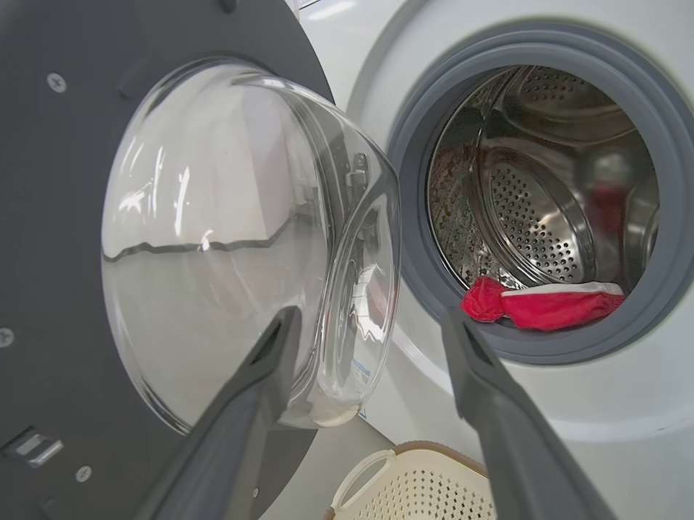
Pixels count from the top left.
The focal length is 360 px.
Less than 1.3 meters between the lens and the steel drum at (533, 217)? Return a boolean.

true

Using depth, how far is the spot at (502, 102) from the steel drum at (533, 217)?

I'd say 229 millimeters.

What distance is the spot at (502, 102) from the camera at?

Somewhere near 622 millimeters.

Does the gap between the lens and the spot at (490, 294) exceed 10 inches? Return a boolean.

true

